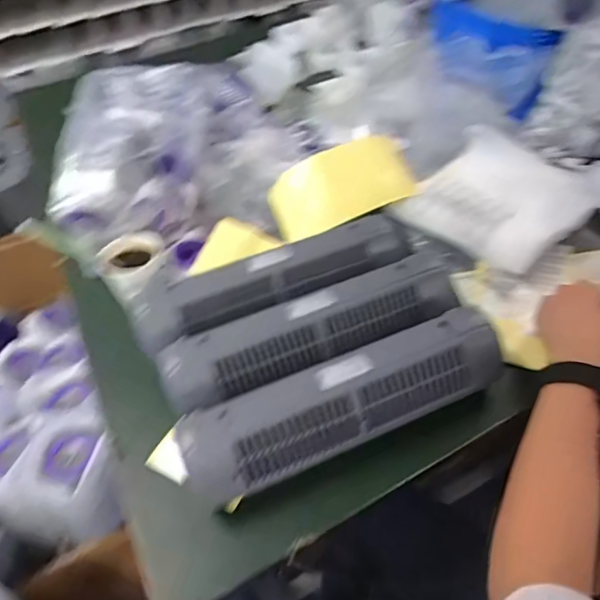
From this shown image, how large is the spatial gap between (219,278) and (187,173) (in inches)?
10.35

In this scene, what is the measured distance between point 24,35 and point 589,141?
1.783 m

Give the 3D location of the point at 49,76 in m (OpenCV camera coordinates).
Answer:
(-0.889, -0.792, 1.776)

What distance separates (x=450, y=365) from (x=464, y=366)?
15 mm

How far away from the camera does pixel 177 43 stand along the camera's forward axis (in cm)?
195.6

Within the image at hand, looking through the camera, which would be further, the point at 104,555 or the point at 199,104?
the point at 199,104

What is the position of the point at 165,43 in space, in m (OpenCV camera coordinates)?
(-0.526, -1.000, 1.948)

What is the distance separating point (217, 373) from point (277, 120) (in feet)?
1.934

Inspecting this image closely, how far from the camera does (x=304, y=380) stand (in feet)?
1.416

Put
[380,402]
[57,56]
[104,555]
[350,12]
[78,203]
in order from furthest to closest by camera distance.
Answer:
[57,56]
[350,12]
[104,555]
[78,203]
[380,402]

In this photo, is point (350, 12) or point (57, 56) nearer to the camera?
point (350, 12)

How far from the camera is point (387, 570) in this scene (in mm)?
532

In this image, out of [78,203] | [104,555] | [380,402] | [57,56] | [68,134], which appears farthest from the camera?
[57,56]

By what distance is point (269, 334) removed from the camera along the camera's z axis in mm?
476

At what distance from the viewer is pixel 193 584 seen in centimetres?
38.9

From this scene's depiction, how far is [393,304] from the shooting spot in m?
0.508

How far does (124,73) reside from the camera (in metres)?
0.790

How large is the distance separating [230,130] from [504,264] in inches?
20.43

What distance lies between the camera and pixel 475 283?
604 mm

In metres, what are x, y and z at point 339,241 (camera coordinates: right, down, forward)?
(0.046, -0.068, 0.565)

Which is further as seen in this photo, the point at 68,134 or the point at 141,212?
the point at 68,134

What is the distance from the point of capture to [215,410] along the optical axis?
42.1 centimetres

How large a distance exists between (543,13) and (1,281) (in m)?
1.235
